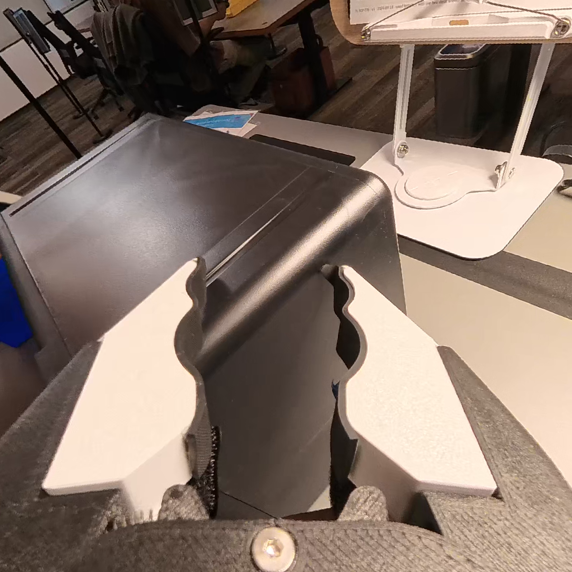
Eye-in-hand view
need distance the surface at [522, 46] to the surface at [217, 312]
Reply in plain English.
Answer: I'd say 2120 mm.
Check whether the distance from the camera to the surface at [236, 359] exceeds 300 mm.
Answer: no
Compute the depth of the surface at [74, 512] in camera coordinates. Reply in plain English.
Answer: I'd say 55 mm.
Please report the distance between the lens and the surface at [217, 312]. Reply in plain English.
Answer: The camera is 136 mm from the surface at [217, 312].
